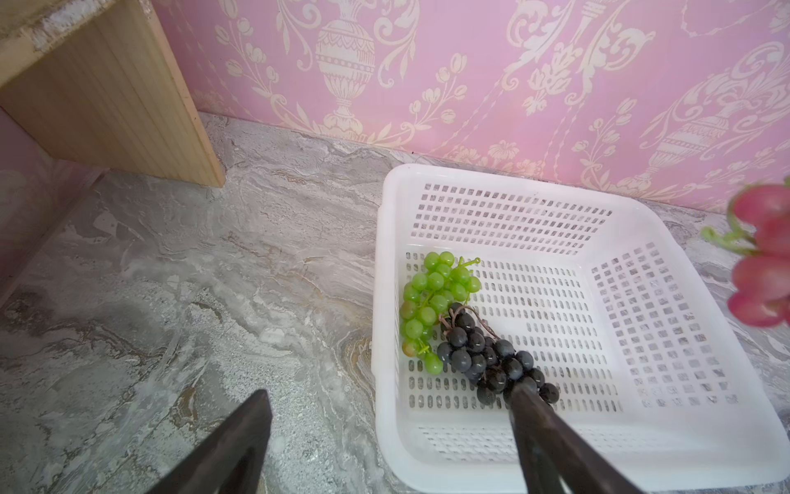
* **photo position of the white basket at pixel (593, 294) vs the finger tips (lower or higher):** higher
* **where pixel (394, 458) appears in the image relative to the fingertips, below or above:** below
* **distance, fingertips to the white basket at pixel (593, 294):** 404 millimetres
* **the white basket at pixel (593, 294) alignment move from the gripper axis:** 281 millimetres right, 145 millimetres down
